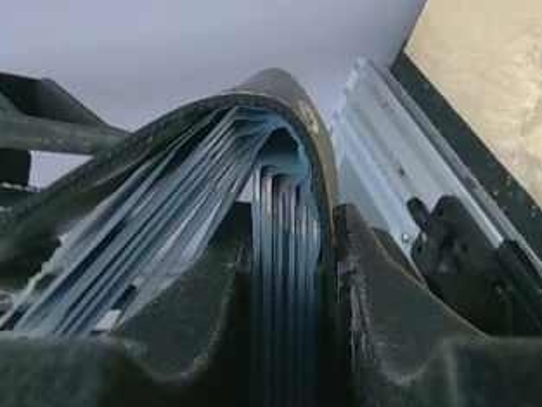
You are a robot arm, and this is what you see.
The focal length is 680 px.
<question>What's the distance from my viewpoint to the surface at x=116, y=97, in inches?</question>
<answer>The surface at x=116, y=97 sits 24.7 in from the camera.</answer>
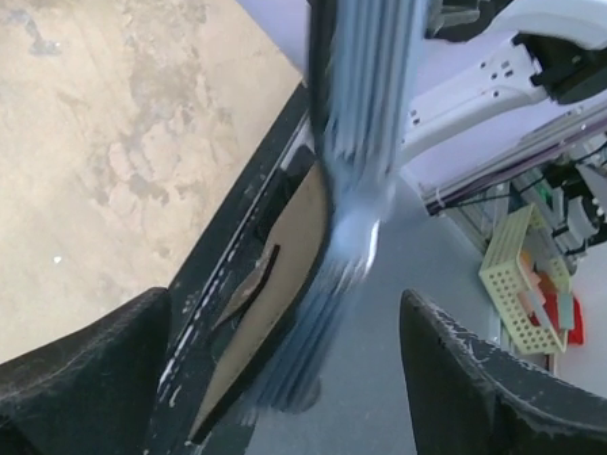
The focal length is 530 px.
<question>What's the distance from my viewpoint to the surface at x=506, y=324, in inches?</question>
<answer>The surface at x=506, y=324 sits 39.4 in from the camera.</answer>
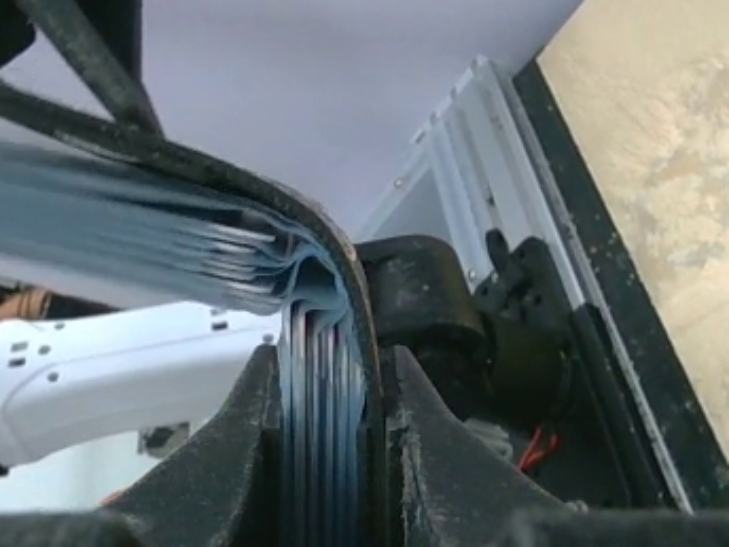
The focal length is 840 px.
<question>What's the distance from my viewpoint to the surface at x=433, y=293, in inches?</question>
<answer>The surface at x=433, y=293 sits 16.9 in from the camera.</answer>
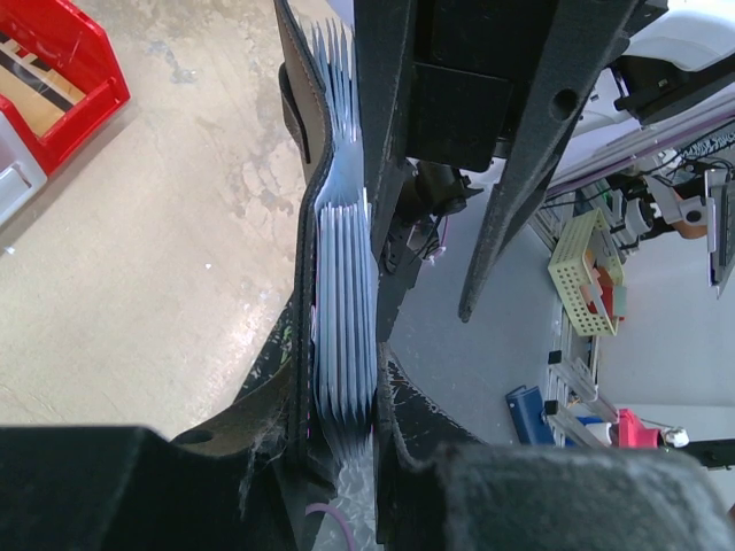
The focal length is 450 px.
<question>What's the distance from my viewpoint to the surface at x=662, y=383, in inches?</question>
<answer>The surface at x=662, y=383 sits 99.0 in from the camera.</answer>
